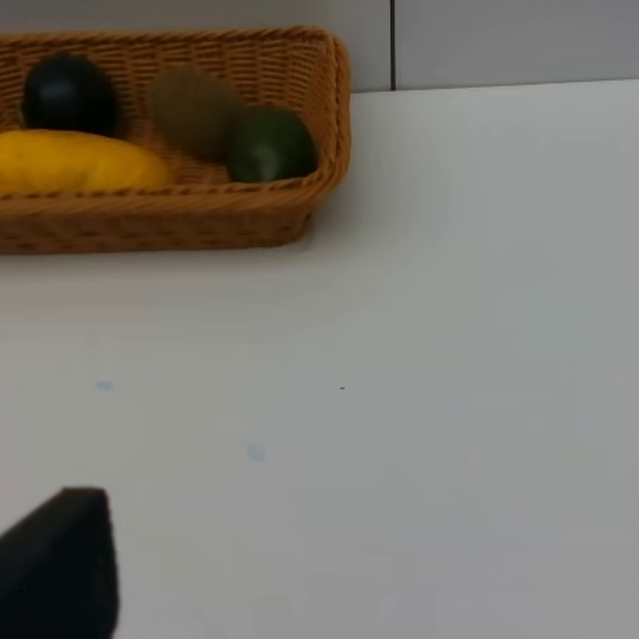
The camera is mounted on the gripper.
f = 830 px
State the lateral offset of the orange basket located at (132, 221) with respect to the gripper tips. left 14.4 cm
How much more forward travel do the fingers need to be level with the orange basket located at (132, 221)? 36.4 cm
